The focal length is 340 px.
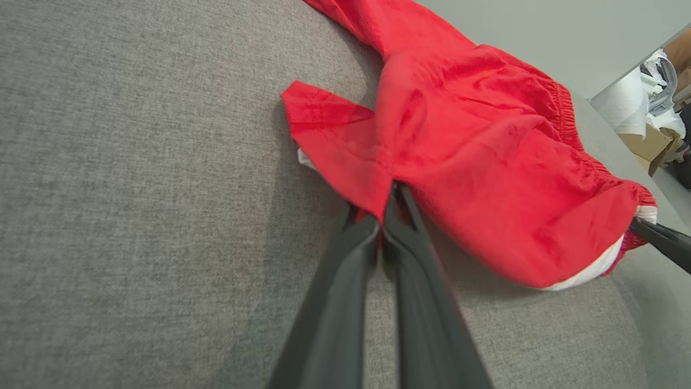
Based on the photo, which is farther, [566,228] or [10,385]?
[566,228]

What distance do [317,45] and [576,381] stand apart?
0.253m

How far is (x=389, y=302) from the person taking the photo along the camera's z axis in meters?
0.147

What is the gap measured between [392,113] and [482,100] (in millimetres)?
105

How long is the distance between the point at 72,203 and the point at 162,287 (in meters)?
0.039

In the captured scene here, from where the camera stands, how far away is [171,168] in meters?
0.129

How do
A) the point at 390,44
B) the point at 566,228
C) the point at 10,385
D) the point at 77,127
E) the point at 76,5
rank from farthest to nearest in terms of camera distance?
the point at 390,44 > the point at 566,228 > the point at 76,5 > the point at 77,127 > the point at 10,385

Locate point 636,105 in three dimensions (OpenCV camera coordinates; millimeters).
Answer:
(917, -276, 952)

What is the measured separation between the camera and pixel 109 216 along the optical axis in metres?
0.113

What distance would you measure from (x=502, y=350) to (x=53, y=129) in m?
0.209

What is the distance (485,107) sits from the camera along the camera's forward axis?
223 millimetres

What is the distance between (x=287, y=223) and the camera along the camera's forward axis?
0.466 ft

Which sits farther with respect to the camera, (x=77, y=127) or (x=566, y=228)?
(x=566, y=228)

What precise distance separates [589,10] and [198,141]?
3.334 feet

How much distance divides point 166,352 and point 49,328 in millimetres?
31

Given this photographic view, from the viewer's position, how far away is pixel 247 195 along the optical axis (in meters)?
0.139

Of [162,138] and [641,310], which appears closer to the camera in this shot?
[162,138]

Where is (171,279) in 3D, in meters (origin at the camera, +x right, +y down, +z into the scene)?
(-0.056, 0.027, 0.114)

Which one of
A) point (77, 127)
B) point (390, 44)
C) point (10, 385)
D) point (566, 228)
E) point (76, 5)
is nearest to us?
point (10, 385)

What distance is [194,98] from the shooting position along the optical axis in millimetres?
148

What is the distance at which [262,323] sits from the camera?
0.399 feet

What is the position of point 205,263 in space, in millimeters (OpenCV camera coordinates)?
(-48, 24, 121)

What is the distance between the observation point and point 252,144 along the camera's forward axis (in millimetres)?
152
